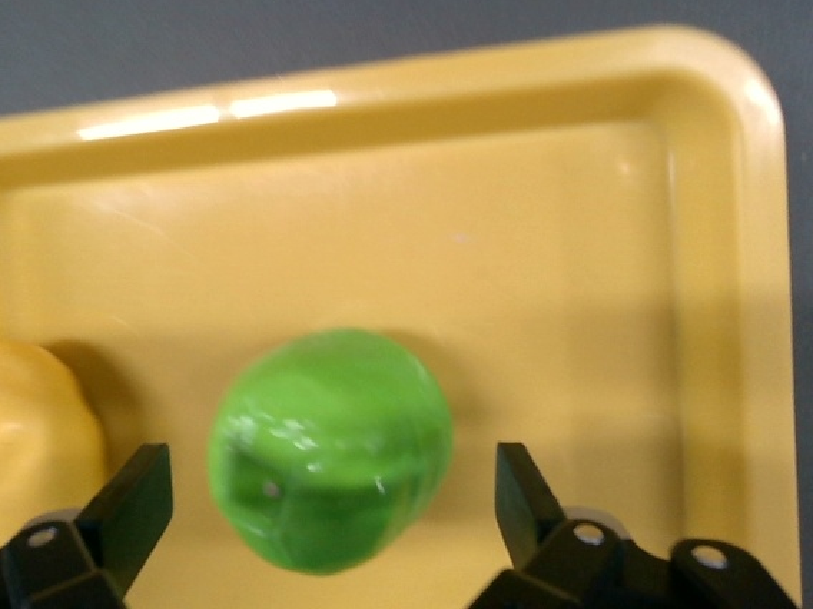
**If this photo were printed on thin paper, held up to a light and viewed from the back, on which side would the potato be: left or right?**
right

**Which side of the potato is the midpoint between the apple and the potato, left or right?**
right

